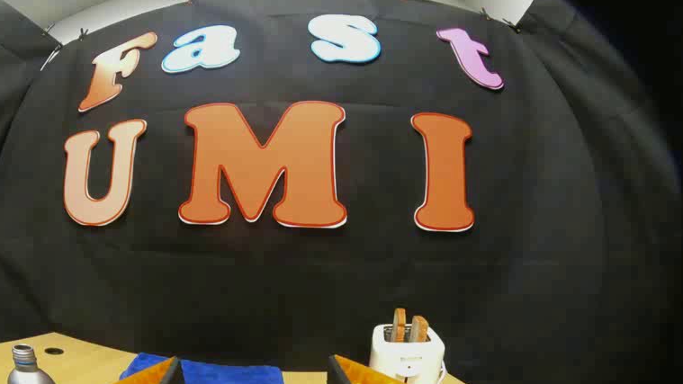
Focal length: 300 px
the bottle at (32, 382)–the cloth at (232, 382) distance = 41.8 cm
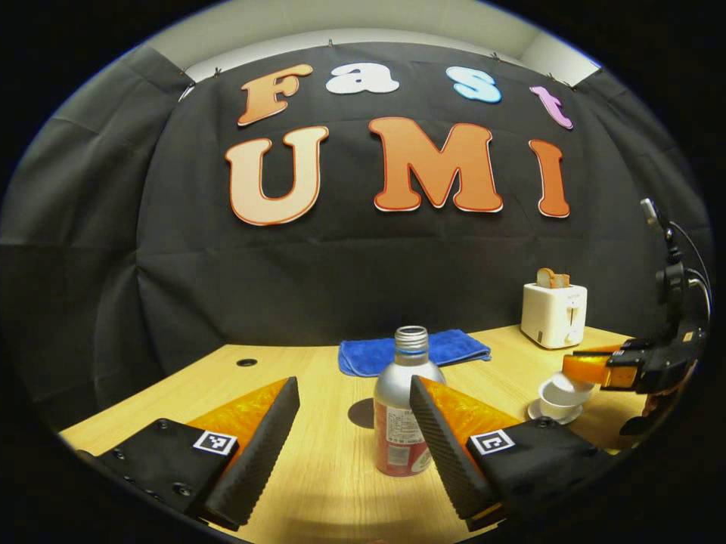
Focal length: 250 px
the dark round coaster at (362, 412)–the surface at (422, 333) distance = 22.7 cm
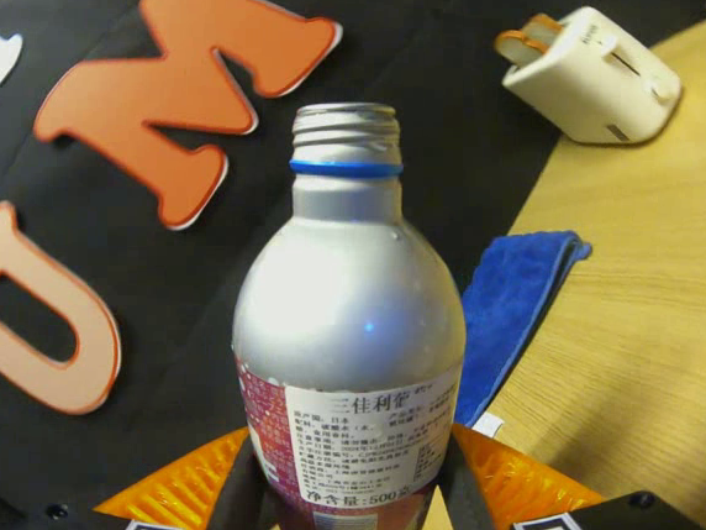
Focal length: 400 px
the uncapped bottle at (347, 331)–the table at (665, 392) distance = 24.7 cm
